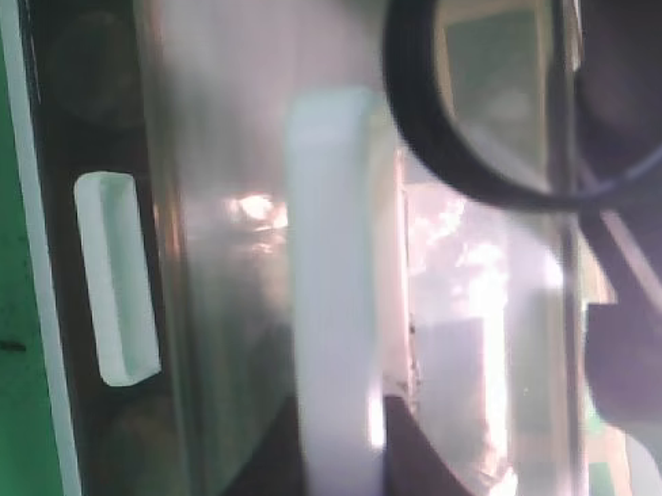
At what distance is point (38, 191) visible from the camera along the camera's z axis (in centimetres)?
33.9

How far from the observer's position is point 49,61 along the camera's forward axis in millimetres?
340

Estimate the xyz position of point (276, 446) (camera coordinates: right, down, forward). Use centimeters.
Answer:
(-0.8, 2.8, 9.4)

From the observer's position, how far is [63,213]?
33.5 centimetres

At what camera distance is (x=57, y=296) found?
33.8 centimetres

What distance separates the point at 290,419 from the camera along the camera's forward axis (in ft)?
0.33

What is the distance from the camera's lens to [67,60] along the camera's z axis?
13.30 inches

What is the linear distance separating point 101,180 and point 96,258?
0.04 m

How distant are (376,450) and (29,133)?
1.005 feet

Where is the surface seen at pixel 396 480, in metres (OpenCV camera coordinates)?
(0.009, 0.030, 0.087)

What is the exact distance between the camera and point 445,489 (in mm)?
84

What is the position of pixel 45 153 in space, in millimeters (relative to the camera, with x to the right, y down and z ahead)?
(-144, -47, 339)

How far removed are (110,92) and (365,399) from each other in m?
0.28

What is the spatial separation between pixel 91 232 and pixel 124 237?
0.059 ft

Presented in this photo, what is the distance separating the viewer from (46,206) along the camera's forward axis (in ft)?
1.11

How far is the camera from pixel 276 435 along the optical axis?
0.319ft

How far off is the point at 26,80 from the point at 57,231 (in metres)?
0.08
